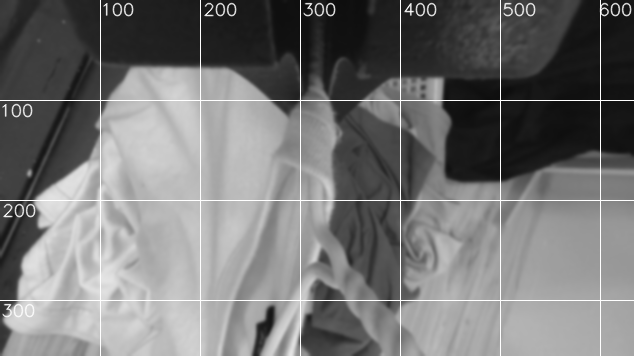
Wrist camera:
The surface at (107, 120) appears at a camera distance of 266 millimetres.
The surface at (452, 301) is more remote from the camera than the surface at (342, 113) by 430 millimetres.
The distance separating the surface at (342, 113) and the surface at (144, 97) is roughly 211 millimetres.
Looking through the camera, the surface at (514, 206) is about 546 millimetres away.
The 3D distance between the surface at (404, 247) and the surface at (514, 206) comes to 330 millimetres.
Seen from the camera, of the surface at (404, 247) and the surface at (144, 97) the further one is the surface at (404, 247).
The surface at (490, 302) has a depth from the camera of 569 millimetres.
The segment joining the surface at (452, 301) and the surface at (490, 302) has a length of 91 millimetres.
